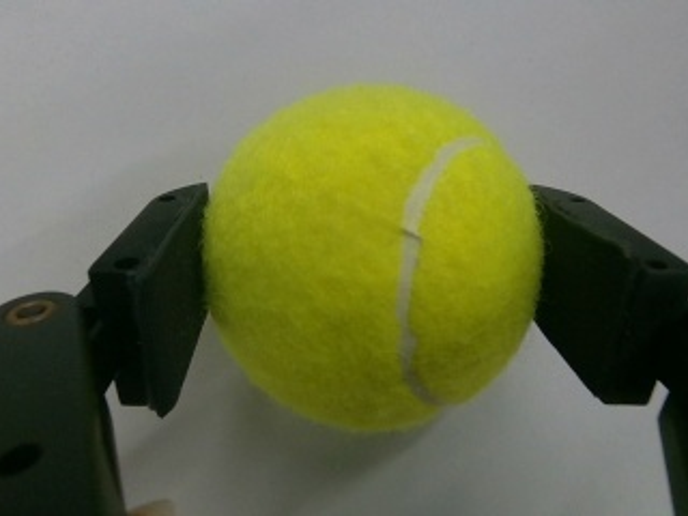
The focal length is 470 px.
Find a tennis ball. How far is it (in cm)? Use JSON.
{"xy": [360, 216], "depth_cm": 7.2}
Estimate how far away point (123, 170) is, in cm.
12.0
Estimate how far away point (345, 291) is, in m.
0.07
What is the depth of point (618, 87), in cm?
16.7
